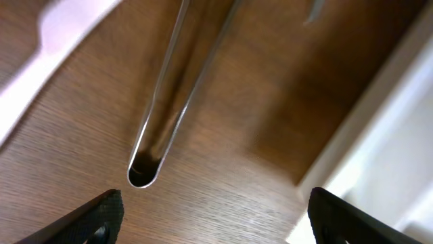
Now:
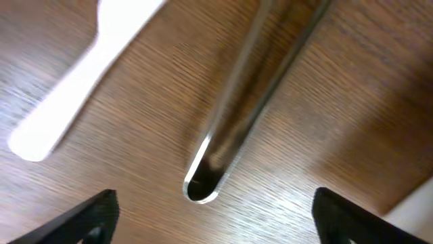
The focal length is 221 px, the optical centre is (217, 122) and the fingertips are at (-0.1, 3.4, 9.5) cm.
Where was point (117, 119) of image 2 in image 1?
[62, 121]
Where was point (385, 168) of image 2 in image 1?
[293, 146]
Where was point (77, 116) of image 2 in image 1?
[20, 120]
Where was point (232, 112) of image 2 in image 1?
[164, 109]
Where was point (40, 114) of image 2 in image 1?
out of view
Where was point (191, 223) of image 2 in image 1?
[138, 213]
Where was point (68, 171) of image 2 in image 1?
[11, 175]
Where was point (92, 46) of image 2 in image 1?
[35, 57]
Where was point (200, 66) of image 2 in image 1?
[135, 71]
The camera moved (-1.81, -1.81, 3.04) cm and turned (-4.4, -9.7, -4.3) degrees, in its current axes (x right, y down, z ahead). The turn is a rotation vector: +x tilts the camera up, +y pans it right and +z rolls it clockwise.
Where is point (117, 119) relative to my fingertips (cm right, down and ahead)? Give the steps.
In image 1: (62, 121)
Lens distortion: small
With the camera's turn undone = (62, 121) rotated by (4.4, 9.7, 4.3) degrees = (113, 96)
Shift in y = 96 − 119 = -23 px
Pixels from centre = 96 − 122 = -26 px
Depth = (focal length × move down − pixels from centre × move ahead) / shift = (221 × (-1.81) − (-26) × 3.04) / (-23) = (-400.01 − (-79.04)) / (-23) = -320.97 / (-23) = 14.0 cm
Right of the camera = (x − centre x) × depth / focal length = (117 − 217) × 14.0 / 221 = -6.3 cm
Down from the camera = (y − centre y) × depth / focal length = (119 − 122) × 14.0 / 221 = -0.2 cm
Offset = (right, down, depth) − fingertips = (-6.3, -0.2, 14.0) − (-0.1, 3.4, 9.5) = (-6.2, -3.6, 4.5) cm
Between the fingers? no
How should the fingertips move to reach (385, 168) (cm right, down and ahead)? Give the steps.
In image 1: (293, 146)
Lens distortion: small
With the camera's turn undone = (293, 146) rotated by (4.4, 9.7, 4.3) degrees = (336, 138)
Shift in x = 336 − 385 = -49 px
Pixels from centre = 336 − 217 = 119 px
Depth = (focal length × move right − pixels from centre × move ahead) / shift = (221 × (-1.81) − 119 × 3.04) / (-49) = (-400.01 − 361.76) / (-49) = -761.77 / (-49) = 15.5 cm
Right of the camera = (x − centre x) × depth / focal length = (385 − 217) × 15.5 / 221 = 11.8 cm
Down from the camera = (y − centre y) × depth / focal length = (168 − 122) × 15.5 / 221 = 3.2 cm
Offset = (right, down, depth) − fingertips = (11.8, 3.2, 15.5) − (-0.1, 3.4, 9.5) = (11.9, -0.2, 6.0) cm
Between the fingers? no
